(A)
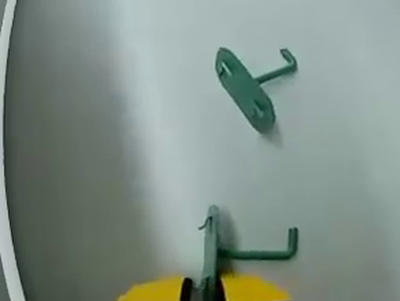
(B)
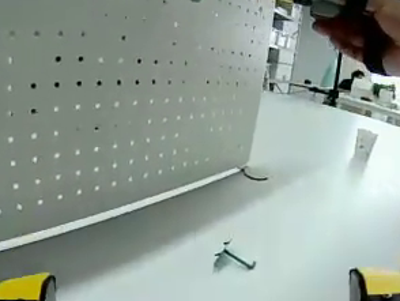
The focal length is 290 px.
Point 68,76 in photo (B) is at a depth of 26.9 cm.
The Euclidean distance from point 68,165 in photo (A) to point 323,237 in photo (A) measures 13.5 cm.
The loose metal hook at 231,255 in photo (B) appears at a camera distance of 32.1 cm.
